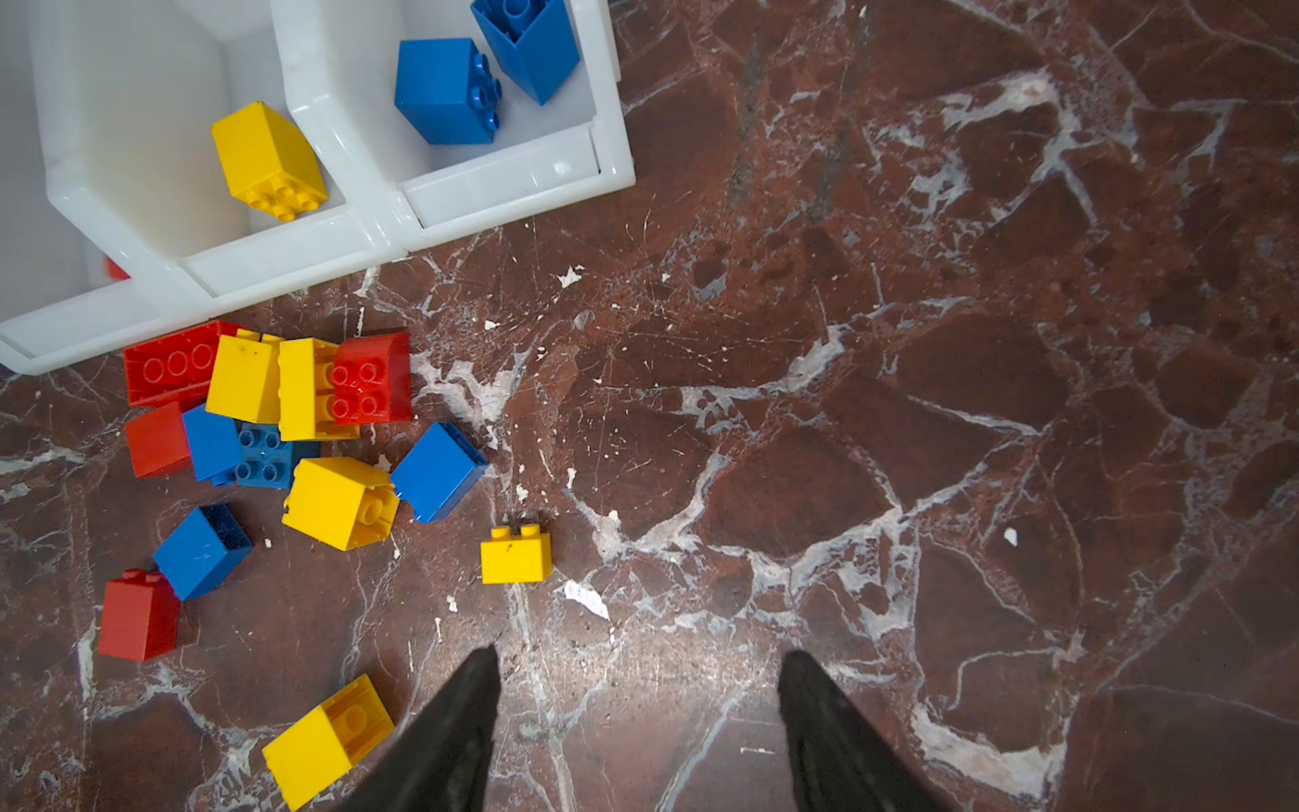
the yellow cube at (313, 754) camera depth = 22 centimeters
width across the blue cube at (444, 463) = 4 centimeters
